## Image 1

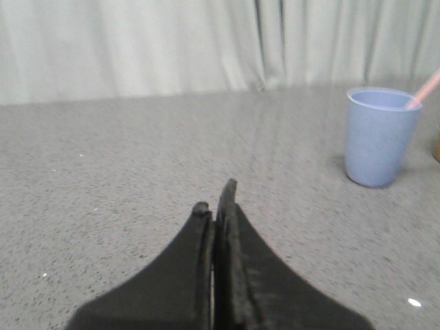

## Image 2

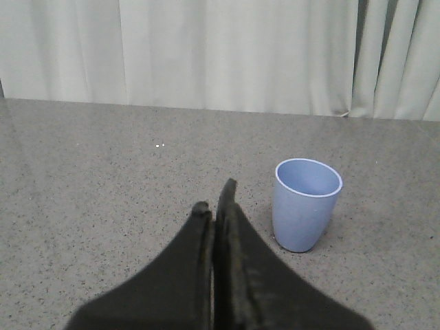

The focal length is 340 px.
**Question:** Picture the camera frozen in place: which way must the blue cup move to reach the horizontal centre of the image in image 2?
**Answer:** Left.

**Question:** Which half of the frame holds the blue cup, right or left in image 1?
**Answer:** Right.

